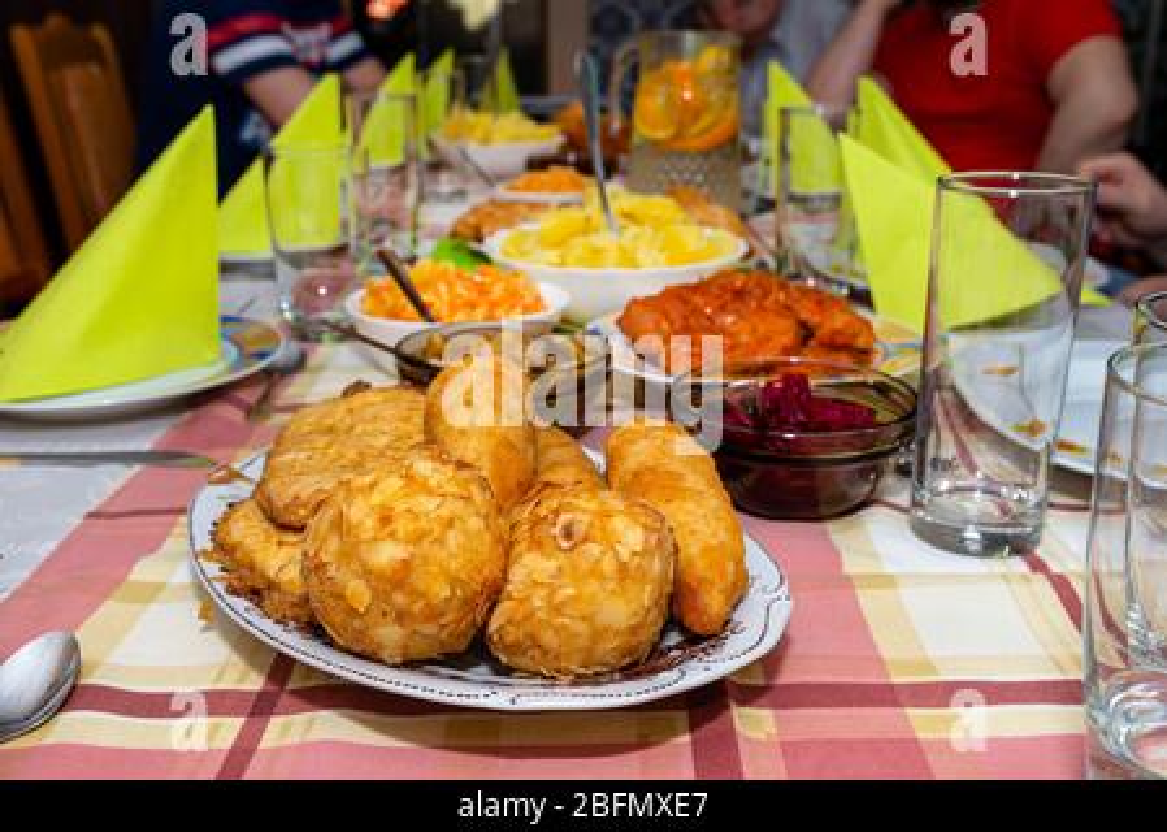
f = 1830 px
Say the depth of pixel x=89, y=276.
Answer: 1.162 m
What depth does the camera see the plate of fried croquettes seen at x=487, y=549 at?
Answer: 0.785 m
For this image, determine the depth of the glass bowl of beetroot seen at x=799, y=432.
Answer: 0.963 m
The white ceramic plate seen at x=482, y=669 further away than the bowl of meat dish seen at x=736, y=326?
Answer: no
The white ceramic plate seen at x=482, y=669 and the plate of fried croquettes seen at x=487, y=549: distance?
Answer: 0.056 m
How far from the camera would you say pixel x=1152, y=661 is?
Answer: 0.770 m
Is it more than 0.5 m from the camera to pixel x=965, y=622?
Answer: yes
